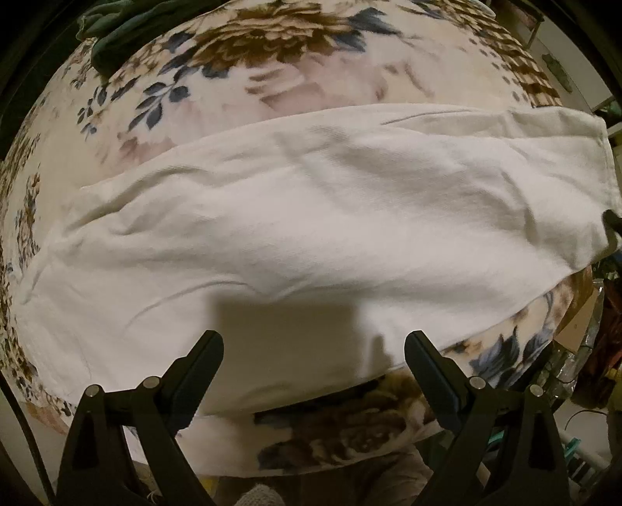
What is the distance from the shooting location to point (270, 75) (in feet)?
0.733

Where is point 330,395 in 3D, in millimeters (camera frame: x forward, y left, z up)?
(260, -22, -165)

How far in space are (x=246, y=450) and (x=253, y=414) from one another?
0.277 ft

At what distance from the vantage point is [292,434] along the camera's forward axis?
0.865ft

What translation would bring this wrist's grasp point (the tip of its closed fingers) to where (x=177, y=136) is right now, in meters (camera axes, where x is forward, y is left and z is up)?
(0.099, 0.170, 0.192)

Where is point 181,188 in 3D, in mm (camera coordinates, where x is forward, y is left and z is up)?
(169, 109, 61)

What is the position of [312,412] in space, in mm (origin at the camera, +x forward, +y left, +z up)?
(262, 0, -193)

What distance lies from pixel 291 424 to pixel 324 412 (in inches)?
2.03

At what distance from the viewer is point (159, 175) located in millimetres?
168

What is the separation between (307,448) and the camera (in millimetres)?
261

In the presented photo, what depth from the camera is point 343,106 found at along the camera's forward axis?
0.220 metres

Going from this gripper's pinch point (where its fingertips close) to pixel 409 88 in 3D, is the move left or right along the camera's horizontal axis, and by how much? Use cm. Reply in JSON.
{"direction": "right", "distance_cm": 12.0}

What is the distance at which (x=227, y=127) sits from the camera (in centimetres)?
22.7

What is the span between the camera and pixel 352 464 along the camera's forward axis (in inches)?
9.95

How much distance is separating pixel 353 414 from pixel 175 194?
316mm

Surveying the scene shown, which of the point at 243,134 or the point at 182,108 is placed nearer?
the point at 243,134

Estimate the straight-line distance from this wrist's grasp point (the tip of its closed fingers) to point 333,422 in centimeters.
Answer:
21.9

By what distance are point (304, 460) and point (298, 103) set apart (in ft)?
1.551

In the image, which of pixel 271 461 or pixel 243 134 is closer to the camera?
pixel 243 134

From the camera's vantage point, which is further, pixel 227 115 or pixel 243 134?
pixel 227 115

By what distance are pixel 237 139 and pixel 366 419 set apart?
343 millimetres

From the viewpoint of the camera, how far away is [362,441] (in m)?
0.252

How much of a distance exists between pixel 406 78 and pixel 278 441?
51.9 cm

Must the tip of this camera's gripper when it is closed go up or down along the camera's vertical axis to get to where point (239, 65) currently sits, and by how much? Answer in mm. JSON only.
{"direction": "up", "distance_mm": 297}

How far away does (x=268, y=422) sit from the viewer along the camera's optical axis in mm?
267
